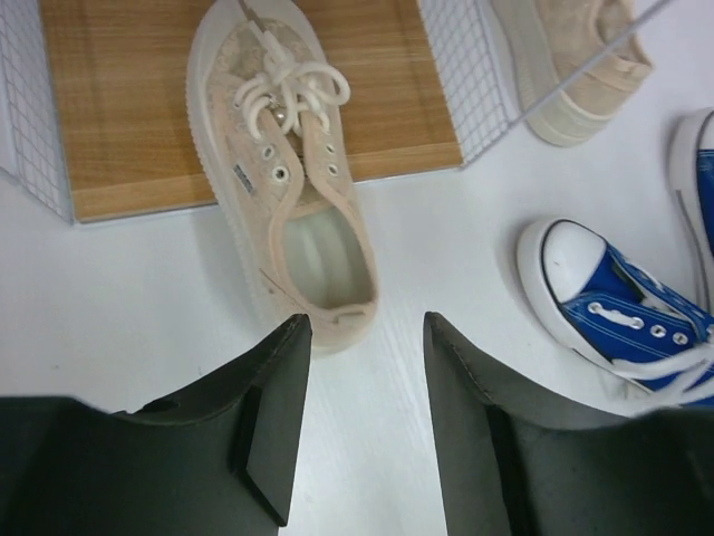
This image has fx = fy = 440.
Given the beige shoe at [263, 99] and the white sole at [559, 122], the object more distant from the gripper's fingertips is the white sole.
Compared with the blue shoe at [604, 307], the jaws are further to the left in the image.
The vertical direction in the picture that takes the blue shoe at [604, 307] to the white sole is up.
